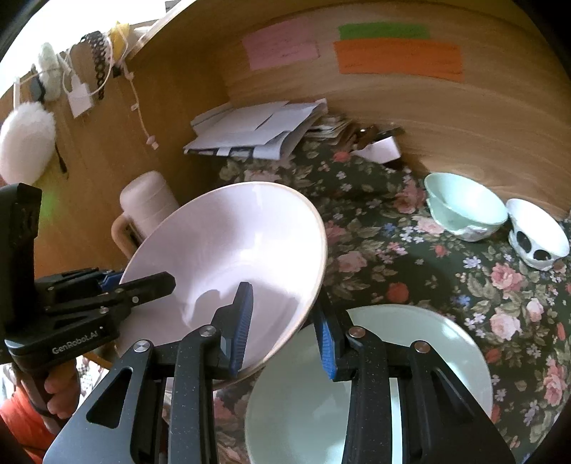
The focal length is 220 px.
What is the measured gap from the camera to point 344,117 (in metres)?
0.337

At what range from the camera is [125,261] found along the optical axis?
1.057 feet

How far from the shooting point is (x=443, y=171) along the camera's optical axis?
0.957ft

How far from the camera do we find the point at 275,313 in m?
0.136

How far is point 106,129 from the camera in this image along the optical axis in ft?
0.770

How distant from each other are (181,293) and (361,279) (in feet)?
0.613

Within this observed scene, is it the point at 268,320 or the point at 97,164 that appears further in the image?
the point at 97,164

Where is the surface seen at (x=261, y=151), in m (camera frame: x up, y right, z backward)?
(0.106, -0.023, -0.260)

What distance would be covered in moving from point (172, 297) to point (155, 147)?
284 mm

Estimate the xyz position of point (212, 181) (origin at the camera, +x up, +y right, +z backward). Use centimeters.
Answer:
(11.4, -13.8, -43.1)

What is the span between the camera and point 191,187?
0.395 m

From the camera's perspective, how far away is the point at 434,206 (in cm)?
24.4

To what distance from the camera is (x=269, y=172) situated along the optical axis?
12.38 inches

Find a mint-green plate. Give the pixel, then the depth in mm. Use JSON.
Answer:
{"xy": [440, 335], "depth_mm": 132}

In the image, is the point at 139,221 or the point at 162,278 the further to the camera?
the point at 139,221

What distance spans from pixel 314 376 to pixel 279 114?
0.337 metres

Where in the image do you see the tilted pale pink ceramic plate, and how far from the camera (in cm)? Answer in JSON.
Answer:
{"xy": [228, 257], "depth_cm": 17.9}

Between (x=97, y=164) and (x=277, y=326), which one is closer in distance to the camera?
(x=277, y=326)

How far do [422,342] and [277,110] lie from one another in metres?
0.349
